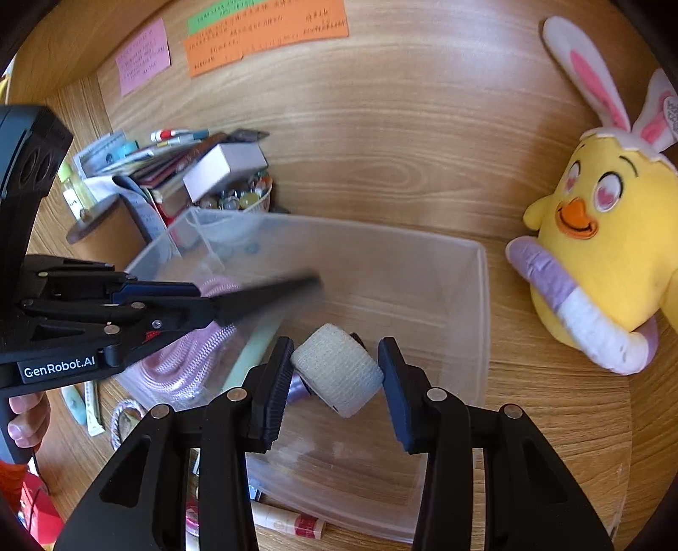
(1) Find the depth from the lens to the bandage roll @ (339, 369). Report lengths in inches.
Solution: Around 3.9 in
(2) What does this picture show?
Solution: Black grippers hold a white textured roll over a clear plastic bin on a wooden surface, with a yellow plush toy with bunny ears on the right and assorted small items on the left.
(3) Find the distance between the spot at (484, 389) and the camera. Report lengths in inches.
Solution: Around 3.5 in
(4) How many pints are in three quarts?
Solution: There are six pints in three quarts.
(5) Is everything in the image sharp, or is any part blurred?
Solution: Mostly sharp, with some motion blur on a gripper jaw
